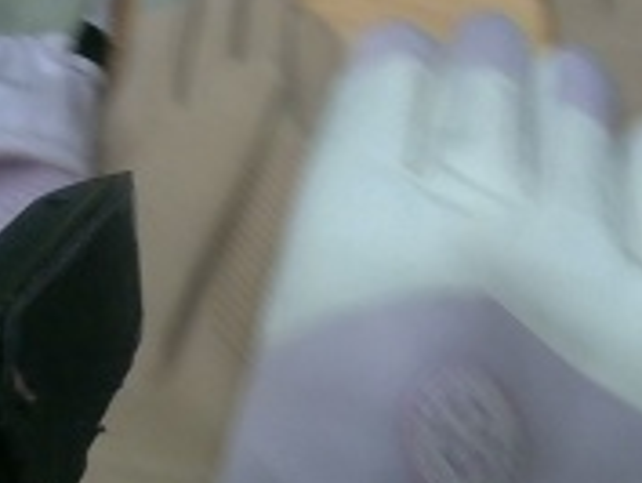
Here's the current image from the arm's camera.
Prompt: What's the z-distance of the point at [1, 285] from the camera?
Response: 0.071 m

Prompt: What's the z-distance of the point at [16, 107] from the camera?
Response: 0.235 m

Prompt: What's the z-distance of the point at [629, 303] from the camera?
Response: 0.183 m

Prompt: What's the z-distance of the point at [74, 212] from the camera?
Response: 0.086 m

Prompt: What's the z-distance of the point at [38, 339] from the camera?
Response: 0.072 m

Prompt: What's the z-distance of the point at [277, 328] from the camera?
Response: 0.186 m

